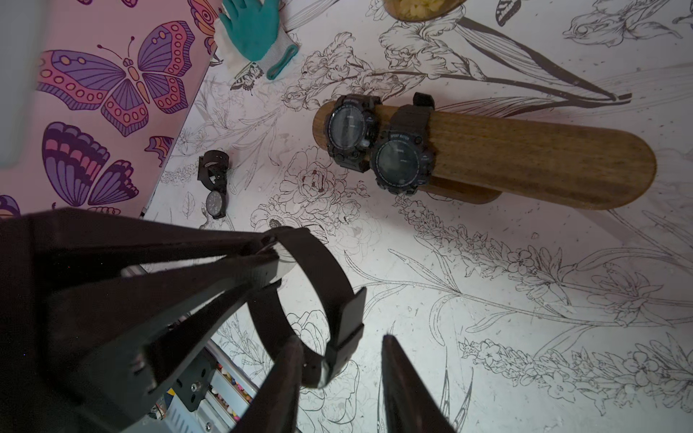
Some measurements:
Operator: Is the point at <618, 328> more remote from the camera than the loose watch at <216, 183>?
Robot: No.
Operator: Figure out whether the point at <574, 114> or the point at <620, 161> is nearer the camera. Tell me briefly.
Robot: That's the point at <620, 161>.
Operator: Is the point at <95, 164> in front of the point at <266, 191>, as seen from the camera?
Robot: No.
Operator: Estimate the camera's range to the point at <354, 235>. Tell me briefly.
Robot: The point at <354, 235> sits about 30.6cm away.
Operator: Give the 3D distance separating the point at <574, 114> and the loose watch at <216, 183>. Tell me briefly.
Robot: It's about 46.2cm.
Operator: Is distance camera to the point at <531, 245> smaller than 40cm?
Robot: Yes.
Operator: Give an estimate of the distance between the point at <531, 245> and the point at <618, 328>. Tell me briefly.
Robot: The distance is about 8.0cm.
